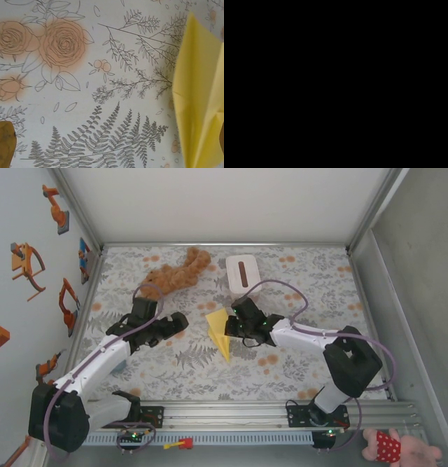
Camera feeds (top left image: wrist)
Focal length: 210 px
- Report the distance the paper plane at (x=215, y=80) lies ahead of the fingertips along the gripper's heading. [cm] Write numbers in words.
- Nine centimetres
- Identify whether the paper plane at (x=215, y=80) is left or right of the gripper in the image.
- Right
